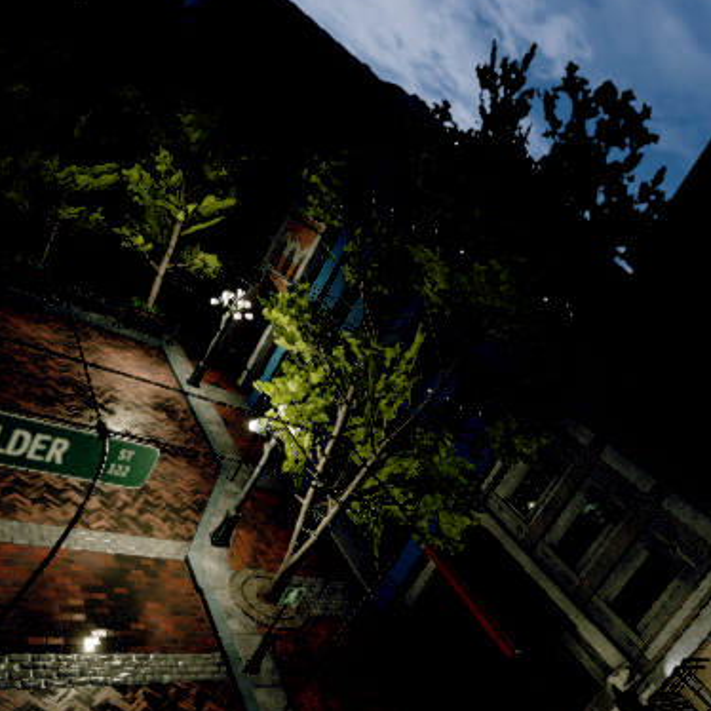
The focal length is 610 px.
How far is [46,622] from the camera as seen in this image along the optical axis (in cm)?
976

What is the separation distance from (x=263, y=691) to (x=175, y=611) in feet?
7.44

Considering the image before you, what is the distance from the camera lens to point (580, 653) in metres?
10.1

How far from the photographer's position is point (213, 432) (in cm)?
1890

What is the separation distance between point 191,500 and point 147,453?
386 inches

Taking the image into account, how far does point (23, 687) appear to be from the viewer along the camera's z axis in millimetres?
8550

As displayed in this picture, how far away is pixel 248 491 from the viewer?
526 inches

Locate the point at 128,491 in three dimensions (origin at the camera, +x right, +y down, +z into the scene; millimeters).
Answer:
(-4999, 3167, 14160)

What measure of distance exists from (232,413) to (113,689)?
12.3 meters

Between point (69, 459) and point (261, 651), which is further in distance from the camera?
point (261, 651)

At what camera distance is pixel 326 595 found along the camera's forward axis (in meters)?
13.7

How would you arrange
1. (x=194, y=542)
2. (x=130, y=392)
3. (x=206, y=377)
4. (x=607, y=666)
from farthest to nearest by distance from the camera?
(x=206, y=377) → (x=130, y=392) → (x=194, y=542) → (x=607, y=666)

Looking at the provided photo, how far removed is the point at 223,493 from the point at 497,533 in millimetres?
7224

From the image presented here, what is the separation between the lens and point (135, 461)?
19.0ft

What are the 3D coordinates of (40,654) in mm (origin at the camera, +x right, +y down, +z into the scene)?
(-4576, 4471, 9153)

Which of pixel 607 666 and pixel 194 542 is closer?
pixel 607 666

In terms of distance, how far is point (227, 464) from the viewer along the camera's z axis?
17343 mm

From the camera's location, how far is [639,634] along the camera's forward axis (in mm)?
9643

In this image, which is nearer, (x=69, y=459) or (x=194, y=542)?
(x=69, y=459)

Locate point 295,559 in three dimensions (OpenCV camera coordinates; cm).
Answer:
(-120, 426, 1231)

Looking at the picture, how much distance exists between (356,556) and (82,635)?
7.60 meters

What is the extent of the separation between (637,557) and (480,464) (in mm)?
4082

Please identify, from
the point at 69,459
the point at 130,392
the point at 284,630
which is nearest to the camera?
the point at 69,459
